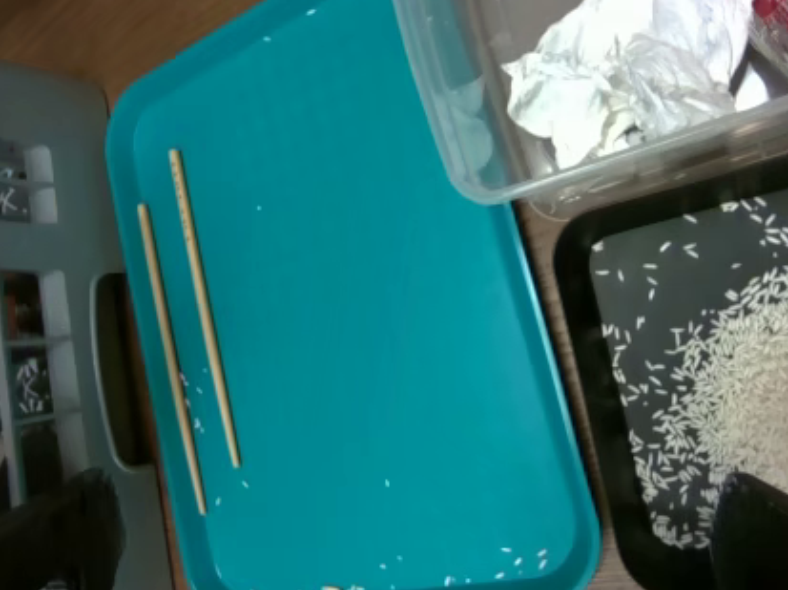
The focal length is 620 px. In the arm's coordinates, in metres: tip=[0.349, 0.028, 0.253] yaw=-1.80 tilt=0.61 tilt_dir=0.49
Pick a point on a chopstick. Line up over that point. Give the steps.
Chopstick: at (176, 155)
Where the gripper would land: (619, 355)
Gap right in the image ≈ -0.322 m
Gap up in the image ≈ 0.132 m
Image right, in the arm's axes = (cos(yaw), sin(yaw)) = (cos(-1.80), sin(-1.80)) = (-0.227, -0.974)
Image up, in the arm's axes = (-sin(yaw), cos(yaw)) = (0.974, -0.227)
Move = gap right * image right + gap up * image up = -0.322 * (-0.227, -0.974) + 0.132 * (0.974, -0.227) = (0.202, 0.284) m
New position = tip + move = (0.349, 0.028) + (0.202, 0.284) = (0.551, 0.312) m
Length of the move = sqrt(0.202^2 + 0.284^2) = 0.349 m
Lined up already (within 0.02 m)? 0.349 >= 0.02, so no
